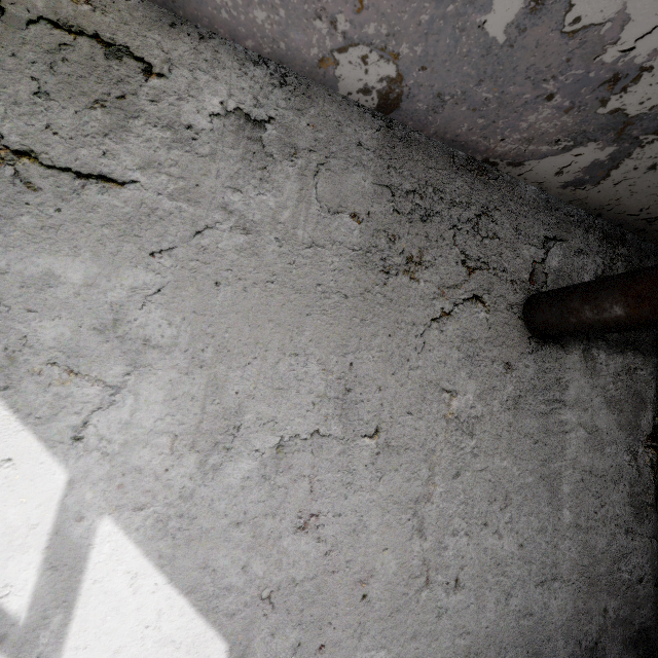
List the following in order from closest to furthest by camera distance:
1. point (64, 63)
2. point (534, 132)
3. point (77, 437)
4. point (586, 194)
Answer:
1. point (77, 437)
2. point (64, 63)
3. point (534, 132)
4. point (586, 194)

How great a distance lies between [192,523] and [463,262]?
12.1 feet

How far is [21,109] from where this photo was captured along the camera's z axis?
2.51 metres

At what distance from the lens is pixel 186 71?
2.98 metres

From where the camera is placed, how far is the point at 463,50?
290 centimetres

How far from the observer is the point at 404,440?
327cm

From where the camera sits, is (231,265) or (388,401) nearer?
(231,265)

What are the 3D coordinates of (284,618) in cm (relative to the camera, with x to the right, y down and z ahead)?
(-37, 237, 270)

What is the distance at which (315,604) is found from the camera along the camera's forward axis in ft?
9.17

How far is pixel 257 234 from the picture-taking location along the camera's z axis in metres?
3.02

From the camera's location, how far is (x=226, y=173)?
9.80 feet

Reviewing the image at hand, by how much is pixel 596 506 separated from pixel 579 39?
490cm

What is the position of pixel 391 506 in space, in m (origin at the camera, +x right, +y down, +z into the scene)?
(0.59, 1.69, 3.13)

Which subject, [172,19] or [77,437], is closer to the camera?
[77,437]

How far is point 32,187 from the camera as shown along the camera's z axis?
8.11 ft

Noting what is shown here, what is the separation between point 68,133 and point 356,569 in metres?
4.37

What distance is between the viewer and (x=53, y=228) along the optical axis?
8.16 feet

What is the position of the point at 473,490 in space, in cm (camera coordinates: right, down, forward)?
(152, 171, 347)

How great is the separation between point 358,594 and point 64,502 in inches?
98.0

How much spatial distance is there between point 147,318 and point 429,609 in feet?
12.1

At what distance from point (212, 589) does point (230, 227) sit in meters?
2.95

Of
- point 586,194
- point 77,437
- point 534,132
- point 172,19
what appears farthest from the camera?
point 586,194

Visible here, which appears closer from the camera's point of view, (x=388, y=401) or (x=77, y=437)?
(x=77, y=437)
